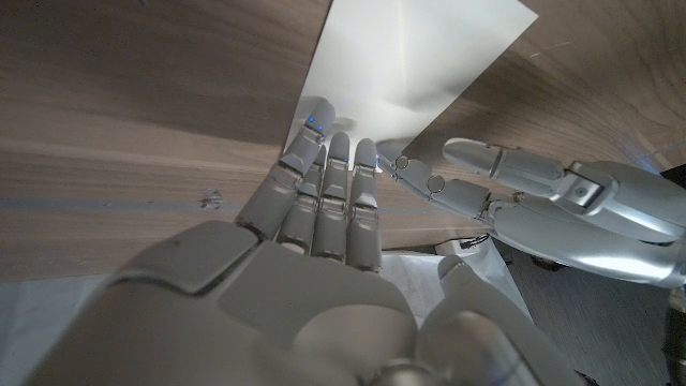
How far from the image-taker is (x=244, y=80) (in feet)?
0.415

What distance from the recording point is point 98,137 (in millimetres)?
139

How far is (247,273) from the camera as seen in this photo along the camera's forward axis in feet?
0.198

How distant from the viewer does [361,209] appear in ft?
0.403

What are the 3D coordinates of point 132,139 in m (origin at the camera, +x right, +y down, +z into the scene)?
(-0.131, -0.035, 0.145)

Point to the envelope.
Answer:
(418, 54)

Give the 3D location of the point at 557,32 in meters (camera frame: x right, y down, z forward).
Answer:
(0.124, -0.092, 0.140)

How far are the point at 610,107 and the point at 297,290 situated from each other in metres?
0.331

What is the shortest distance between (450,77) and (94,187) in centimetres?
26.2

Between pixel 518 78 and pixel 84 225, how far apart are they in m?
0.382

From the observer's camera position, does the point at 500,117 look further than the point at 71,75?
Yes

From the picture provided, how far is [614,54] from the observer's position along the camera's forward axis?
6.53 inches

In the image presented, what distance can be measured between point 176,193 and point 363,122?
169 mm

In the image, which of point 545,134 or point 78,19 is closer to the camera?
point 78,19

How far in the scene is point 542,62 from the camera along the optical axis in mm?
159

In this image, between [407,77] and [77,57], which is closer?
[77,57]

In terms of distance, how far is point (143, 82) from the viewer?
116mm

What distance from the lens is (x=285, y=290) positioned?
62mm
